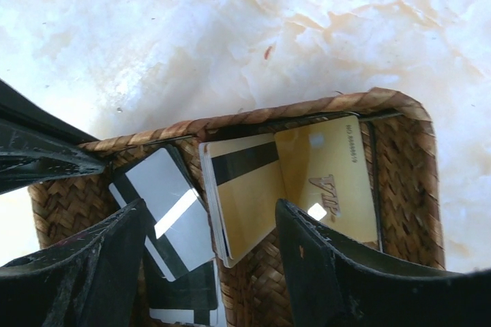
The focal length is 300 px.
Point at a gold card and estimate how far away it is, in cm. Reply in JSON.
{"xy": [320, 148], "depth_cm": 19.5}
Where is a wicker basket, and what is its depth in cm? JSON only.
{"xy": [73, 202], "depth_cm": 18.1}
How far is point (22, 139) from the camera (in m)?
0.113
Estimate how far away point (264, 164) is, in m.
0.177
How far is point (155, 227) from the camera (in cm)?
21.7
